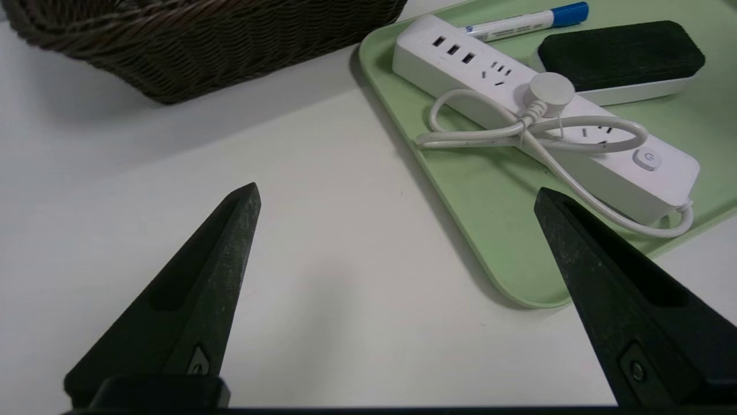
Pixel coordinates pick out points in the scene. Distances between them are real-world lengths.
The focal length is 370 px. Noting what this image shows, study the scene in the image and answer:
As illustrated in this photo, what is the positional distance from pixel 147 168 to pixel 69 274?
0.088 m

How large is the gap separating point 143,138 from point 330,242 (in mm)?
174

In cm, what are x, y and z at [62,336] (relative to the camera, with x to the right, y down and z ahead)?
(-18.8, 7.8, 22.6)

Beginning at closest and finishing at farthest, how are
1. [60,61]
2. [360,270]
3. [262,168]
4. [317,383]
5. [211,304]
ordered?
[211,304], [317,383], [360,270], [262,168], [60,61]

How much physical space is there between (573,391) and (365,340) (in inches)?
5.01

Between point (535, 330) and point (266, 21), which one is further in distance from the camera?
point (266, 21)

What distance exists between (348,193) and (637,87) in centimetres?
24.3

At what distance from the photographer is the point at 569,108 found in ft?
0.873

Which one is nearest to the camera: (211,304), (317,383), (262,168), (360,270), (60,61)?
(211,304)

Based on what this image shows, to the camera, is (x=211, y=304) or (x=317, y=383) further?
(x=317, y=383)

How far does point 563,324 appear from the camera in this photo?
0.235 metres

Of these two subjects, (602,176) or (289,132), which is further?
(289,132)

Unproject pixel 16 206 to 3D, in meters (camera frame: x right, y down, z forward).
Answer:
(-0.251, -0.002, 0.263)

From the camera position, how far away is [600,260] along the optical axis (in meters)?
0.089

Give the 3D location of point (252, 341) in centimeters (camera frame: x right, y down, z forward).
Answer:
(-7.1, 8.1, 22.7)

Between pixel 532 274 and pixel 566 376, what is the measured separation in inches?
2.49

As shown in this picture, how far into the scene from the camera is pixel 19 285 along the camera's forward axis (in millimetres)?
239

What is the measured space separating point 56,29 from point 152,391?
23.6cm

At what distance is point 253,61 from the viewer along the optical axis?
29.9 centimetres

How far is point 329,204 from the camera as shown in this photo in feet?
0.878

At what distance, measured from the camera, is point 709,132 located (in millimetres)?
298

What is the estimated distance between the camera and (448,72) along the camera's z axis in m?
0.280

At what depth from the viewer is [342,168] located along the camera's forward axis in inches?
11.07
